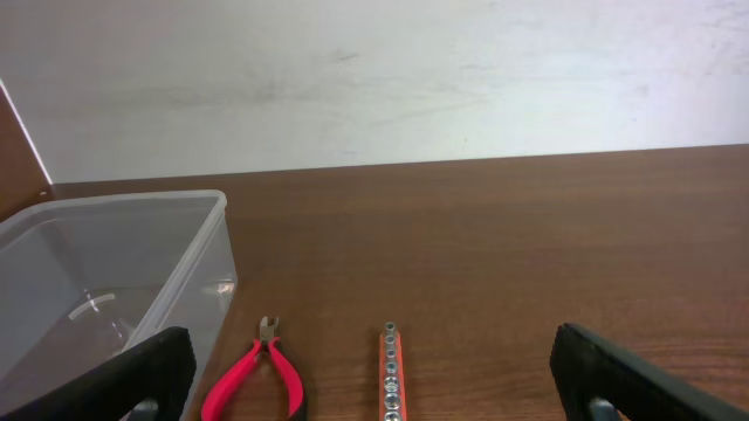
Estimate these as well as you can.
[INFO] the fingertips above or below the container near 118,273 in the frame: Below
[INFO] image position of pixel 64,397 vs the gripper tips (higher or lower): Lower
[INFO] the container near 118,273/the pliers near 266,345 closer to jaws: The pliers
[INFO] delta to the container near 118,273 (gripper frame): Left 26.5 cm, down 15.5 cm, forward 24.8 cm
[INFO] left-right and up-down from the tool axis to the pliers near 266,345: Left 8.8 cm, down 15.8 cm
